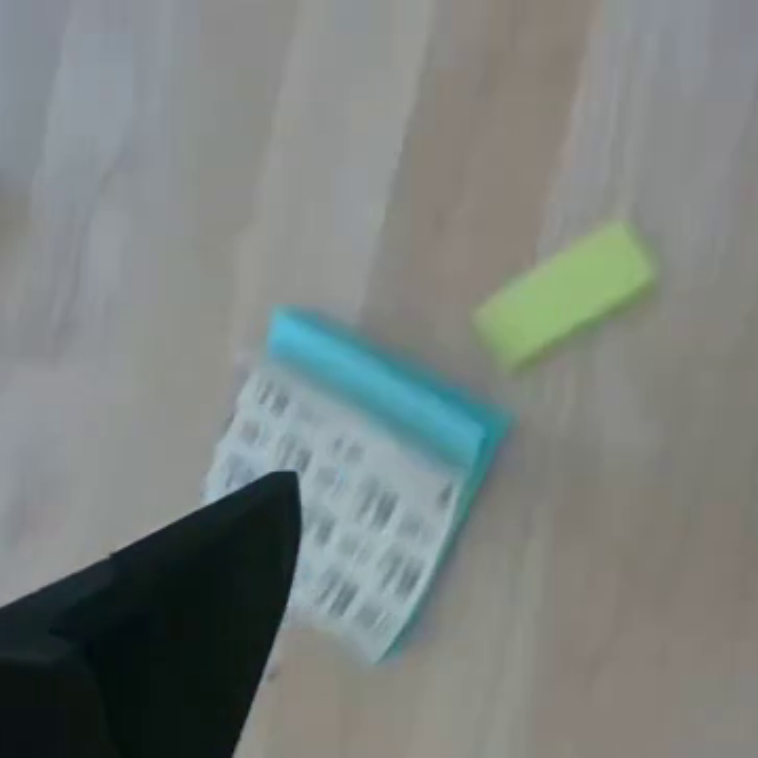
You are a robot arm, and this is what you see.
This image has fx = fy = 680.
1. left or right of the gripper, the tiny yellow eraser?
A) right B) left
A
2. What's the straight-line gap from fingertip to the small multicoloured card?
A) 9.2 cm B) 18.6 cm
A
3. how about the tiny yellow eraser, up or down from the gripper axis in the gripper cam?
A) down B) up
B
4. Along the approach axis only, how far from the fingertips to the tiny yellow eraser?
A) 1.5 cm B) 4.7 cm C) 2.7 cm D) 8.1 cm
D
